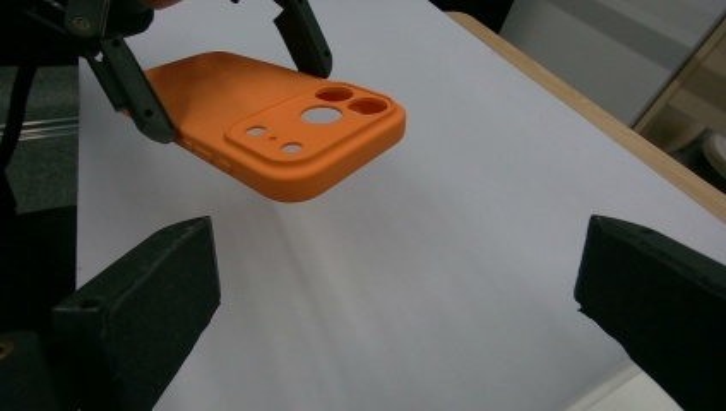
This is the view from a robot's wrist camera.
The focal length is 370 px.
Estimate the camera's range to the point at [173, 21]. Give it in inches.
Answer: About 17.3 inches.
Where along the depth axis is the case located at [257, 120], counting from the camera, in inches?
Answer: About 5.8 inches.
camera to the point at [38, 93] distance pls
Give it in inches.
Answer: About 51.1 inches.
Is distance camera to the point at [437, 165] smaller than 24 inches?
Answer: Yes.
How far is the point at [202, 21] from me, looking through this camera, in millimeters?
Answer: About 448 millimeters.
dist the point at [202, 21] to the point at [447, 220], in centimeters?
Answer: About 38.5 centimeters.
